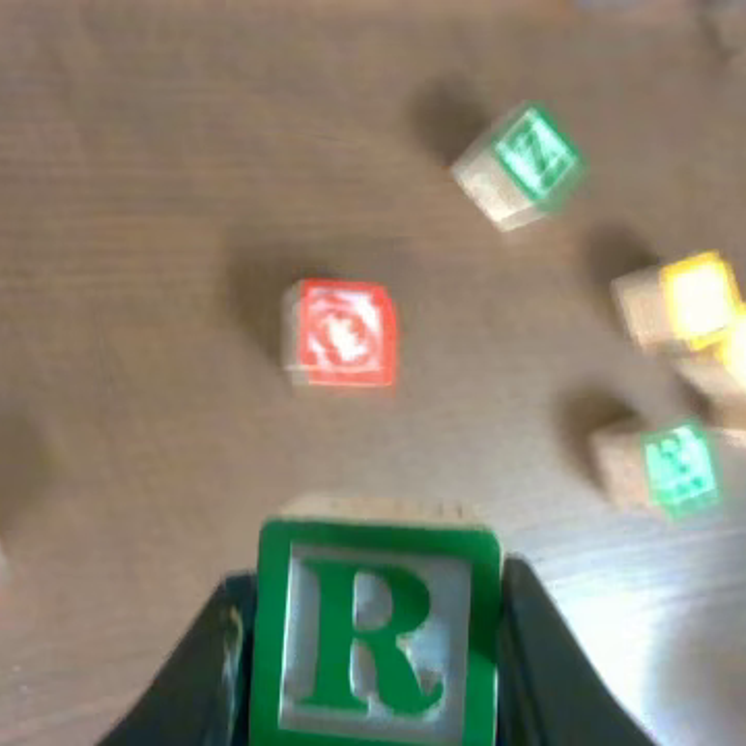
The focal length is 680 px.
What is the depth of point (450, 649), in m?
0.086
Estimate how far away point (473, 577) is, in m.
0.089
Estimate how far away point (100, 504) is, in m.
0.239
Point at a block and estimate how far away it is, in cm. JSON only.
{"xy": [521, 168], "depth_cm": 26.1}
